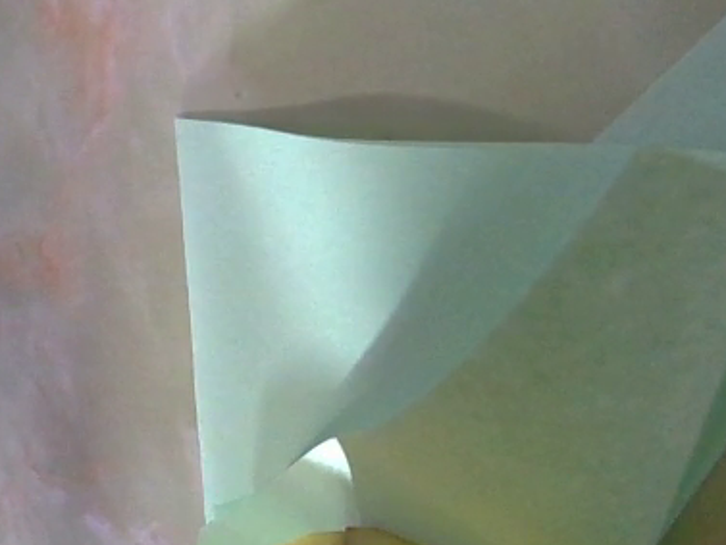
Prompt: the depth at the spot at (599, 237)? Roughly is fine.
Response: I'd estimate 0.06 m.

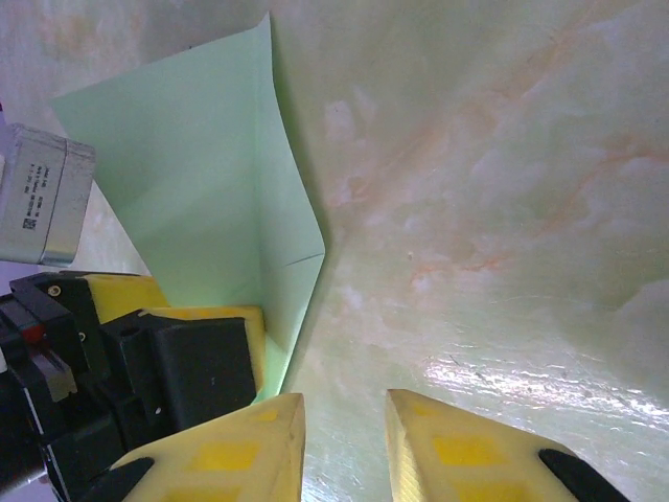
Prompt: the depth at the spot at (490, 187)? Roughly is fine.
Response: I'd estimate 0.11 m.

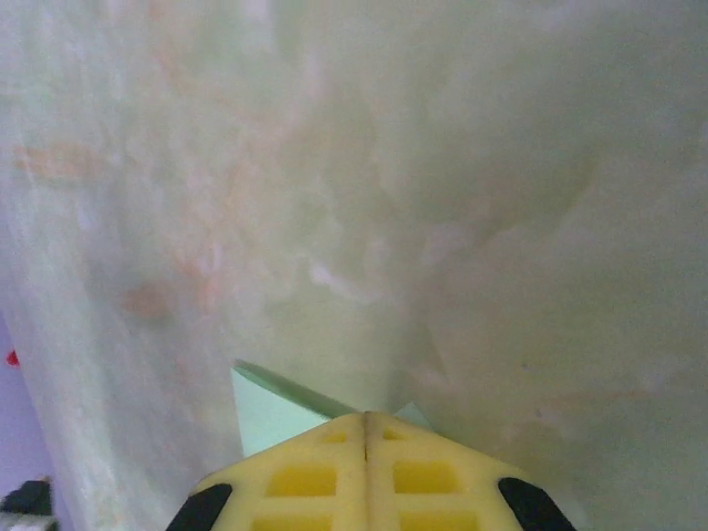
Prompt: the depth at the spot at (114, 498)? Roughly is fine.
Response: I'd estimate 0.34 m.

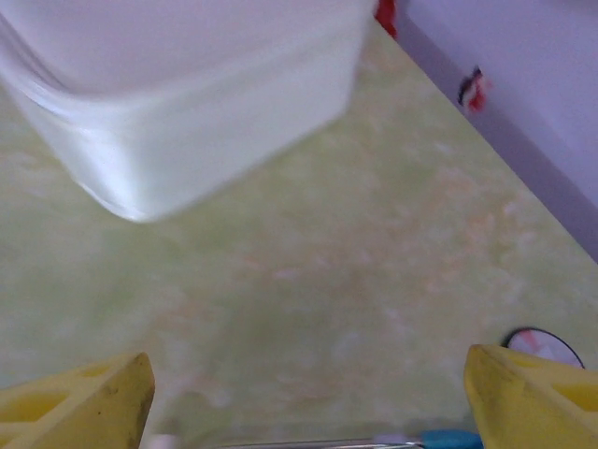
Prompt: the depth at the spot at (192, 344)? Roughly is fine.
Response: I'd estimate 0.20 m.

